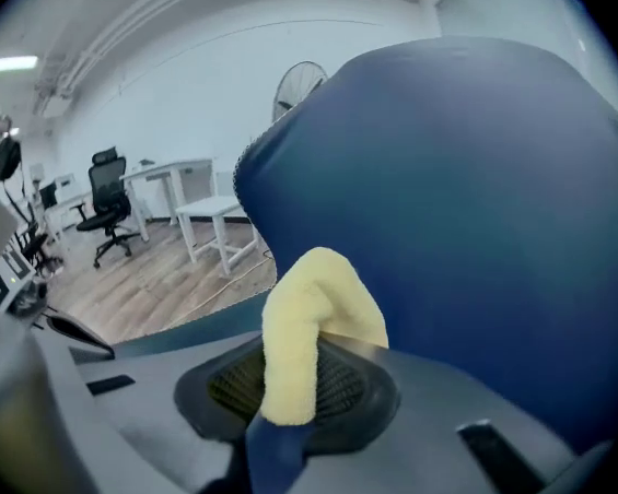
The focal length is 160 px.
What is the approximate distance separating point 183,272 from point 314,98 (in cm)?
122.8

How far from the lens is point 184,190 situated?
58.14 inches

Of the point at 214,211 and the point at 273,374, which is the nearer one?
the point at 273,374

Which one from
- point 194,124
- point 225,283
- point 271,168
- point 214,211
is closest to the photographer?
point 271,168

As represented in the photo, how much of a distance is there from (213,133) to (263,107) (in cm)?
56.0

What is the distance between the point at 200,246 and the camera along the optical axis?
1.280m

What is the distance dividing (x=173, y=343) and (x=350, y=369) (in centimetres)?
29.0

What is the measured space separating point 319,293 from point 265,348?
4.7 cm

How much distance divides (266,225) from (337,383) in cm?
21.6

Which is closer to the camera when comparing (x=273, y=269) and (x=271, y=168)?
(x=271, y=168)

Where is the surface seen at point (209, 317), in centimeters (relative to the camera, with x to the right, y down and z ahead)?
(-17.9, 13.0, 25.3)

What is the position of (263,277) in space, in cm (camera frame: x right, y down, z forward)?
(-28.6, 19.0, 99.1)

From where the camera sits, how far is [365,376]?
58mm

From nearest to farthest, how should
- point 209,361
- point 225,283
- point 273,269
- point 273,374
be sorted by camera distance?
point 209,361 < point 273,374 < point 225,283 < point 273,269

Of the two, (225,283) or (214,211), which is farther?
(225,283)

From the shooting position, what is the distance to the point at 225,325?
24.4cm

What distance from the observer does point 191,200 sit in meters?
1.539

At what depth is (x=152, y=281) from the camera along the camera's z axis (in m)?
0.819

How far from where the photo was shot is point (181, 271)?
37.45 inches

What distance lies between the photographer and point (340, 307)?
4.12 inches

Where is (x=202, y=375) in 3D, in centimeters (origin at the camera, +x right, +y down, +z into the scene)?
(-4.1, 5.1, 4.7)

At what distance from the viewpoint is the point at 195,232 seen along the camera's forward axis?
4.963 ft

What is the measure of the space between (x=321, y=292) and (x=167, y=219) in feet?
8.399
